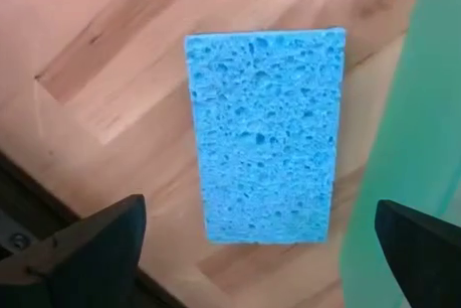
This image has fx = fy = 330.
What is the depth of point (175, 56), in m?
0.14
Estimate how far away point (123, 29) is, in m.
0.14
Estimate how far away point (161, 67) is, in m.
0.14
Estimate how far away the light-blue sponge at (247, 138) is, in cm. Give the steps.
Real size ≈ 6.1 cm
Edges: (196, 141), (337, 134)
Size in the image = √((337 − 196)² + (141 − 134)²) = 141 px
Depth = focal length × real size / size in the image = 330 × 6.1 / 141 = 14.3 cm
